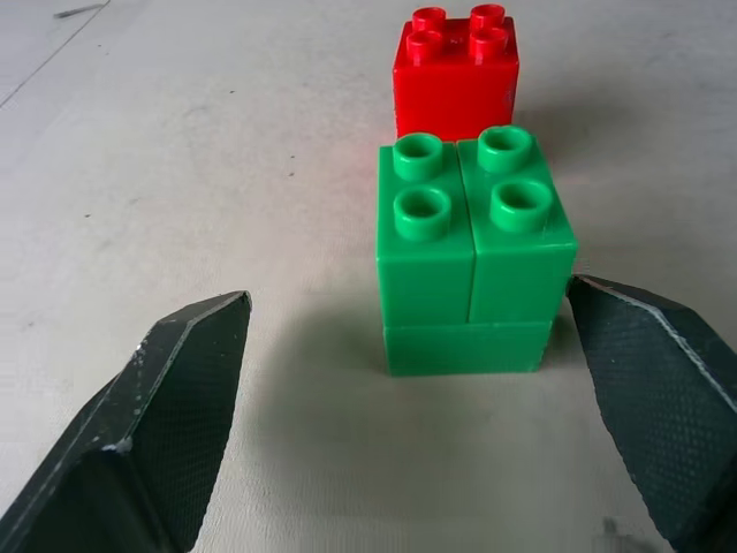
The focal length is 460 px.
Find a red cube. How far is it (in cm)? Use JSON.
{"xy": [456, 70], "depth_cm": 11.6}
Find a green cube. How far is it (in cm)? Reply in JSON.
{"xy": [468, 249], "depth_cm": 7.6}
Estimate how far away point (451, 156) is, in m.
0.093
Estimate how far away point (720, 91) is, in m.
0.156
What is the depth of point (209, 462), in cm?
7.5
